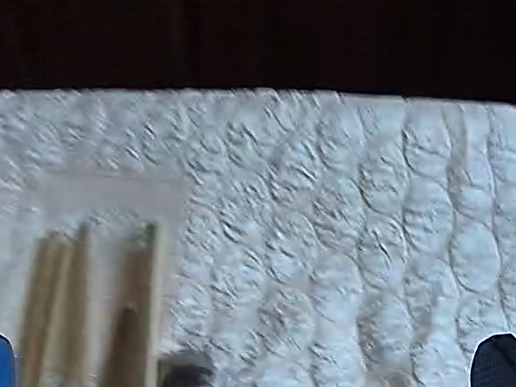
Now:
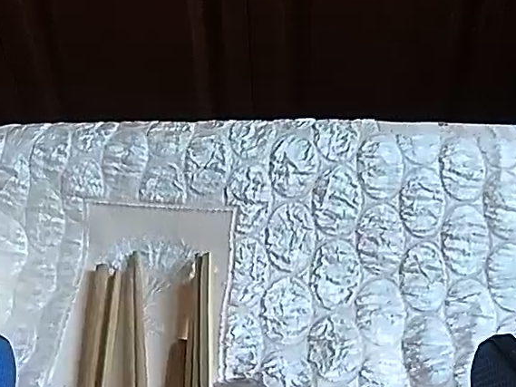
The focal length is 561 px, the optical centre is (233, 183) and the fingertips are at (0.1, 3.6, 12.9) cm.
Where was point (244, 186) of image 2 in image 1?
[200, 155]
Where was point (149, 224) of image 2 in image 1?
[102, 192]
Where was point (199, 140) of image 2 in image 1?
[156, 108]
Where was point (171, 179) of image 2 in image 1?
[127, 147]
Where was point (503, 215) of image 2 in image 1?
[469, 192]
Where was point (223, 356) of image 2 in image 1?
[169, 326]
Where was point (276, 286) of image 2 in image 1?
[227, 257]
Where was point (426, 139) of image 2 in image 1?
[389, 112]
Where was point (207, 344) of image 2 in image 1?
[153, 313]
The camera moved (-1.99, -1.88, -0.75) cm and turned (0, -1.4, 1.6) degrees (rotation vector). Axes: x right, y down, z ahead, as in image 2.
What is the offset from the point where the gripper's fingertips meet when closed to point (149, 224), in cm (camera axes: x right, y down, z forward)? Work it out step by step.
Match in image 1: (102, 192)
Lens distortion: too large to triangulate
Depth by eye ≈ 36.1 cm
Right of the camera = (x - centre x) · depth / focal length = (149 - 233) · 36.1 / 561 = -5.4 cm
Down from the camera = (y - centre y) · depth / focal length = (224 - 183) · 36.1 / 561 = 2.6 cm
Offset = (right, down, depth) - fingertips = (-5.4, 2.6, 36.1) - (0.1, 3.6, 12.9) = (-5.5, -1.0, 23.2) cm
Between the fingers? no
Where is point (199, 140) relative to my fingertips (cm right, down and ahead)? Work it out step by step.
Match in image 1: (156, 108)
Lens distortion: small
With the camera's turn undone = (156, 108) rotated by (0, 1.4, -1.6) degrees = (168, 110)
Parallax in x = 168 - 199 = -31 px
Pixels from centre = 168 - 233 = -65 px
Depth = (focal length · move right - pixels from centre · move ahead) / parallax = (561 · (-1.99) - (-65) · (-0.75)) / (-31) = (-1116.39 - 48.75) / (-31) = -1165.14 / (-31) = 37.6 cm
Right of the camera = (x - centre x) · depth / focal length = (199 - 233) · 37.6 / 561 = -2.3 cm
Down from the camera = (y - centre y) · depth / focal length = (140 - 183) · 37.6 / 561 = -2.9 cm
Offset = (right, down, depth) - fingertips = (-2.3, -2.9, 37.6) - (0.1, 3.6, 12.9) = (-2.4, -6.5, 24.7) cm
Between the fingers? no
